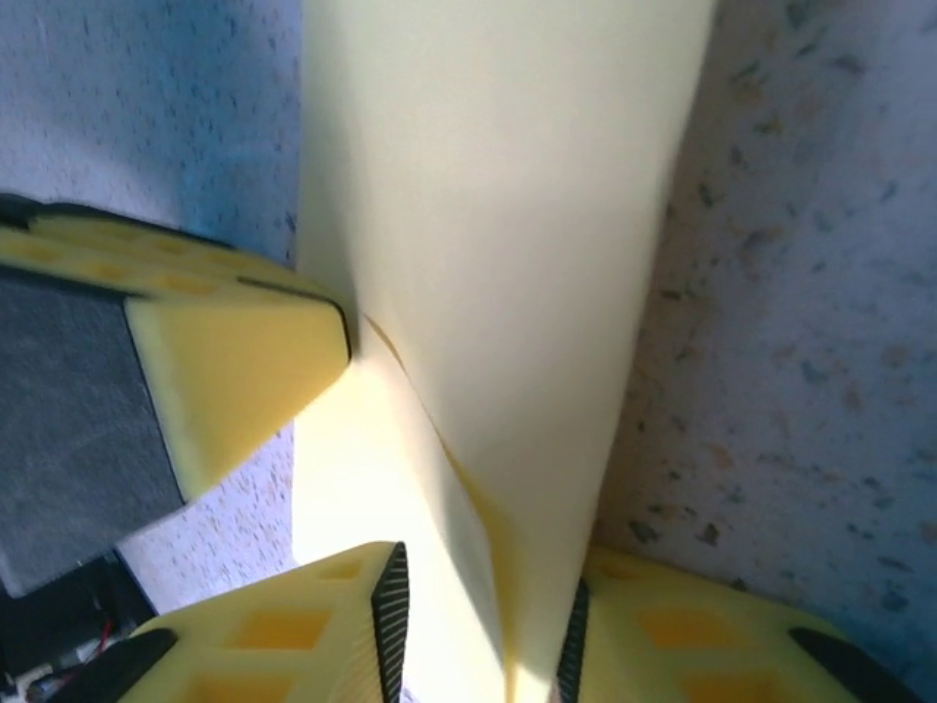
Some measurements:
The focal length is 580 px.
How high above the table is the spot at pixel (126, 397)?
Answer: approx. 4.5 cm
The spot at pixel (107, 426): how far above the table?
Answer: approx. 4.8 cm
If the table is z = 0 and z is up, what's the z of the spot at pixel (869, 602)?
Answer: approx. 0.0 cm
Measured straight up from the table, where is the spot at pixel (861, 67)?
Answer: approx. 0.0 cm
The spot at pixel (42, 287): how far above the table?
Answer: approx. 5.2 cm
